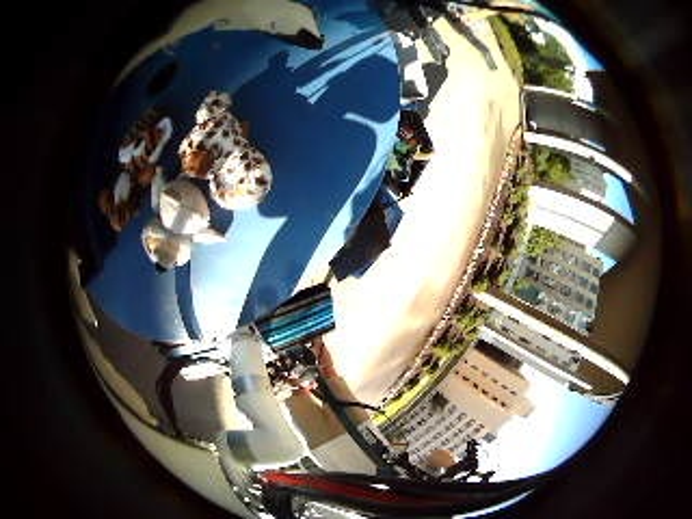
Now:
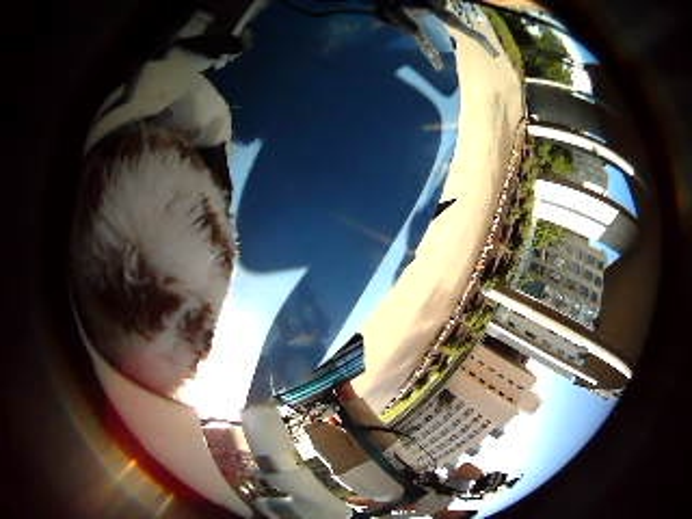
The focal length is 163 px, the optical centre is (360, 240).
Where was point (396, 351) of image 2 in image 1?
[385, 347]
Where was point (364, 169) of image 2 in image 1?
[319, 171]
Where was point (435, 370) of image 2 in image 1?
[427, 372]
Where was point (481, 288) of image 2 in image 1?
[472, 290]
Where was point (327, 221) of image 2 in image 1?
[300, 195]
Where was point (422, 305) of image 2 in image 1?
[411, 304]
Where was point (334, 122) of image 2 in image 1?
[304, 149]
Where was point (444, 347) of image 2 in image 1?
[435, 348]
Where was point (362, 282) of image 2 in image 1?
[320, 233]
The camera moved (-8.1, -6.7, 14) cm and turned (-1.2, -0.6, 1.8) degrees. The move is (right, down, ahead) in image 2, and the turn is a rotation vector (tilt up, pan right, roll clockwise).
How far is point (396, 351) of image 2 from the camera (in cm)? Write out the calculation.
Match in image 1: (385, 347)
Lens distortion: too large to triangulate
Estimated depth ≈ 218.1 cm
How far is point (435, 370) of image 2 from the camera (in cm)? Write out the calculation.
Match in image 1: (427, 372)
Lens distortion: too large to triangulate
Estimated depth ≈ 358.9 cm
